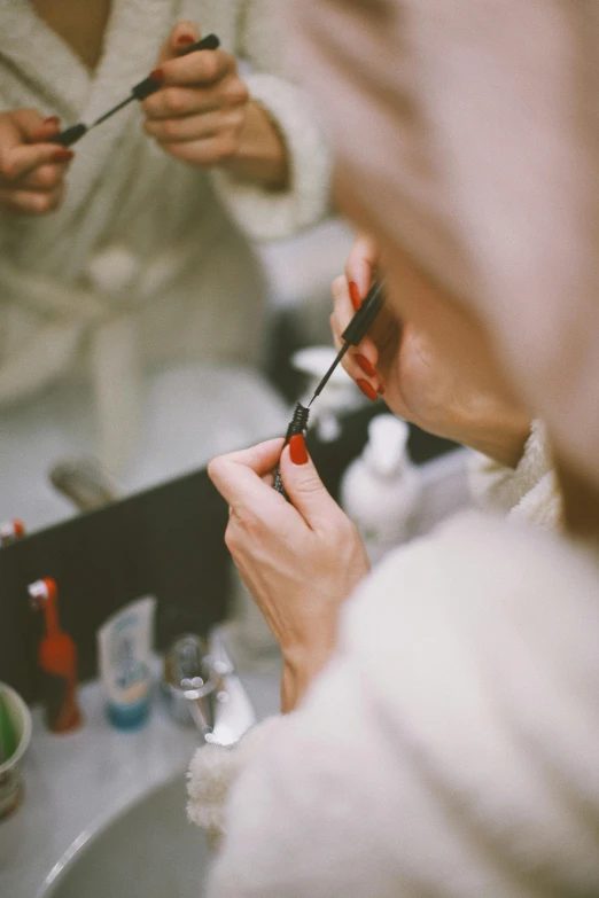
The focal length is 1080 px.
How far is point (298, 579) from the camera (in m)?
0.811
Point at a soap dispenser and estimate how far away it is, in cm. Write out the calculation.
Position in the image: (382, 487)
Edge pixels: (374, 563), (387, 415)
Size in the image = sqrt((387 - 374)^2 + (563 - 415)^2) = 149 px
True size: about 15.0 cm
Distance = focal length * true size / size in the image = 1080 * 15.0 / 149 = 108.7 cm
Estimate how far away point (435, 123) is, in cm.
54.9
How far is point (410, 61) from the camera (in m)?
0.546
